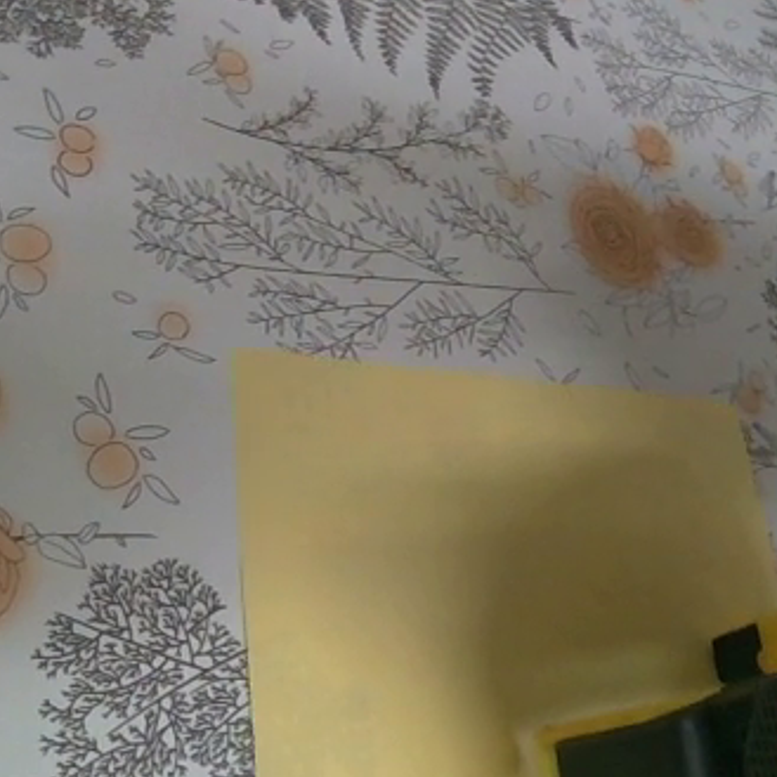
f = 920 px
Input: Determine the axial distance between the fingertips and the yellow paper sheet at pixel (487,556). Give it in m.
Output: 0.145
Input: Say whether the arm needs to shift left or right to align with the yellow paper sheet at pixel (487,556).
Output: right
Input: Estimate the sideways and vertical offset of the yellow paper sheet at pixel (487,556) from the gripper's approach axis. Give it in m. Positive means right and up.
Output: 0.056, -0.086
